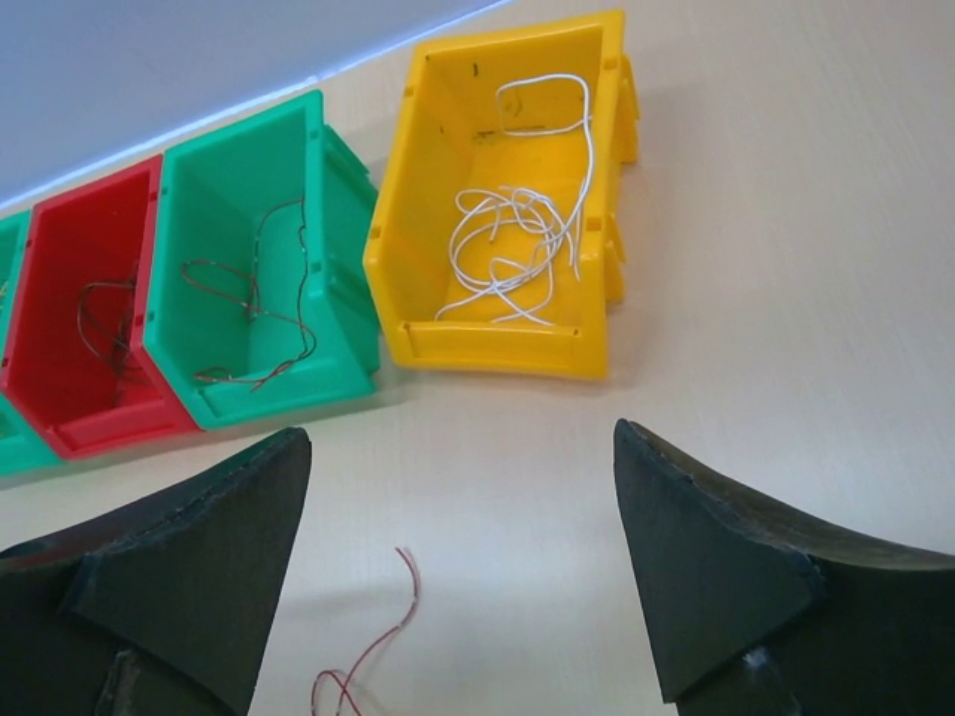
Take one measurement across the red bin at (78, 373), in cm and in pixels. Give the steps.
Physical span: about 18.3 cm
Opposite edges: (70, 191), (104, 451)
Apparent span = sqrt((104 - 70)^2 + (451 - 191)^2) = 262 px
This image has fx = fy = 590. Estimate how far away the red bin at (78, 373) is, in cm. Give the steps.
Depth = focal length * physical span / apparent span = 590 * 18.3 / 262 = 41.2 cm
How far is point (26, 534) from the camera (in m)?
0.426
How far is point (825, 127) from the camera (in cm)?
31.8
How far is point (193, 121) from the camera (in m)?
0.519
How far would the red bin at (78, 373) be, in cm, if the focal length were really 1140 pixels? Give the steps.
Depth = focal length * physical span / apparent span = 1140 * 18.3 / 262 = 79.6 cm
